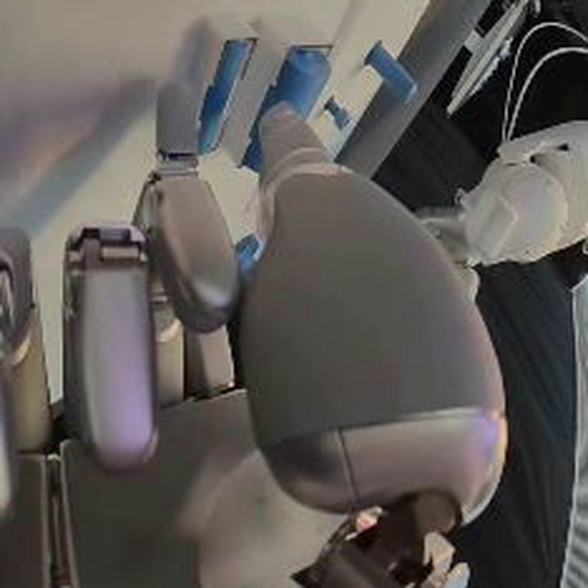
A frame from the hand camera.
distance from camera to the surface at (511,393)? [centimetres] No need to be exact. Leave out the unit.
146
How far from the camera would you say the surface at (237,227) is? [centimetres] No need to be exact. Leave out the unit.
31
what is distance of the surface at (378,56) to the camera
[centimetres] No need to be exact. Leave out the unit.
23
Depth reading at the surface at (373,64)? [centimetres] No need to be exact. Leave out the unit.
23
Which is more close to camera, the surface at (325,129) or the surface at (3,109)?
surface at (3,109)
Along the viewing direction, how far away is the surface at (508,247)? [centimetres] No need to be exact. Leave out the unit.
36
